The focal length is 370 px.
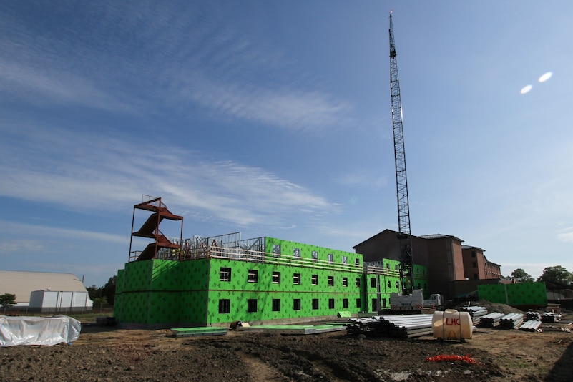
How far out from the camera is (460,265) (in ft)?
218

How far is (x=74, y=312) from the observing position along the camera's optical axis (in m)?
73.1

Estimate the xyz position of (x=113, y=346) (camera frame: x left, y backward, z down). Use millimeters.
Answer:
(8532, -19045, 7862)

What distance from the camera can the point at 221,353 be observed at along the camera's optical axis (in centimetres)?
1636

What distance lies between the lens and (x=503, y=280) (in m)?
69.7

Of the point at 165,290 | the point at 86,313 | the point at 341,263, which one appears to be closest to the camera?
the point at 165,290

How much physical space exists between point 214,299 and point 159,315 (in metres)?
4.77

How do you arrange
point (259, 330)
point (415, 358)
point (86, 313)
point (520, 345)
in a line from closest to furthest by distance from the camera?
point (415, 358) < point (520, 345) < point (259, 330) < point (86, 313)

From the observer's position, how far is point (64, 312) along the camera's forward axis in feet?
236

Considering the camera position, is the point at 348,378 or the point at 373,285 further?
the point at 373,285

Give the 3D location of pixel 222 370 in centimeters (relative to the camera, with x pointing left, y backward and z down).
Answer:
(219, -1275, 628)

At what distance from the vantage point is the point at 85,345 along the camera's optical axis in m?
19.5

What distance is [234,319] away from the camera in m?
31.8

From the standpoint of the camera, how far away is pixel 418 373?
11.1m

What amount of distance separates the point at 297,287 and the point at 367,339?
59.8 ft

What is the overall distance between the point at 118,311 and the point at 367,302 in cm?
2942

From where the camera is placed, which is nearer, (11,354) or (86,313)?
(11,354)

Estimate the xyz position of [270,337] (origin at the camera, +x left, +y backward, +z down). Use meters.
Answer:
(0.94, -22.12, 8.95)

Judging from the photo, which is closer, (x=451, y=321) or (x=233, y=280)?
(x=451, y=321)

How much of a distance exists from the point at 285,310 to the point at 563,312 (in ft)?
131

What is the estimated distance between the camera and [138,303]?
32525mm

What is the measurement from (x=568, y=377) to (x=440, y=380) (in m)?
4.21

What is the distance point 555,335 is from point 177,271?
28989 mm
